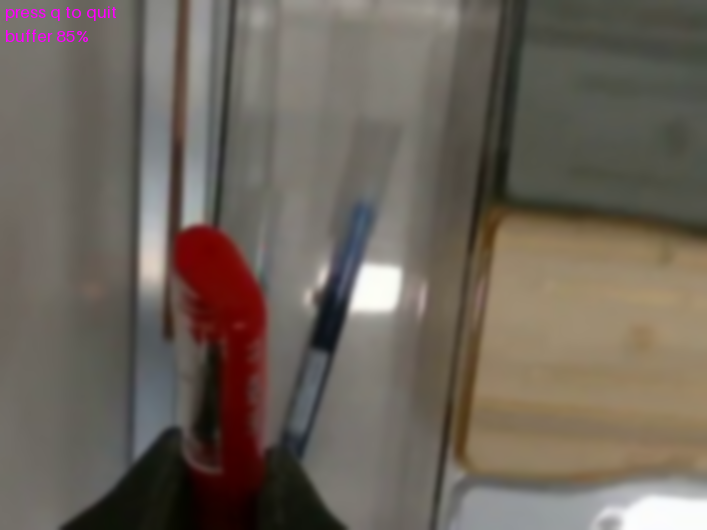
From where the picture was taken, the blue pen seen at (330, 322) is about 0.305 m away.
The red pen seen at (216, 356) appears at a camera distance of 0.109 m.
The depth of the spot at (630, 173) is 0.320 m.
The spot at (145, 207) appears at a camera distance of 0.305 m.
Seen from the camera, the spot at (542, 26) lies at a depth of 0.313 m.
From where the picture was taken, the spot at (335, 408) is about 0.314 m away.
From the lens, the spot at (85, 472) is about 0.306 m away.
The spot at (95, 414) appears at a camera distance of 0.306 m.
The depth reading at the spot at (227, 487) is 0.120 m.
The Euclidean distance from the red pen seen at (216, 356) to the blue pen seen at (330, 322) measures 0.196 m.
